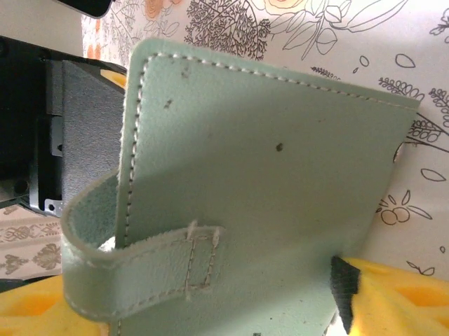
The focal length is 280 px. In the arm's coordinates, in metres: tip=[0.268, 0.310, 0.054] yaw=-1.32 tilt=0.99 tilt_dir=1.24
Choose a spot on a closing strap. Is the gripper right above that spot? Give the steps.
Closing strap: pixel (139, 280)
Going straight down, the gripper lands at: (302, 250)
Error right in the image ≈ 0.020 m, ignoring height (the point only appears left of the landing spot because of the viewpoint)
Error up in the image ≈ 0.012 m, ignoring height (the point only appears below the landing spot because of the viewpoint)
Image right, in the arm's axes = (cos(yaw), sin(yaw)) = (cos(-1.32), sin(-1.32)) = (0.248, -0.969)
Image up, in the arm's axes = (-sin(yaw), cos(yaw)) = (0.969, 0.248)
Move = error right × image right + error up × image up = 0.020 × (0.248, -0.969) + 0.012 × (0.969, 0.248) = (0.017, -0.016) m
Goal = tip + move = (0.268, 0.310) + (0.017, -0.016) = (0.285, 0.294) m
Length of the move = √(0.017² + (-0.016)²) = 0.023 m
Lined up (within 0.02 m)? 0.023 ≥ 0.02, so no
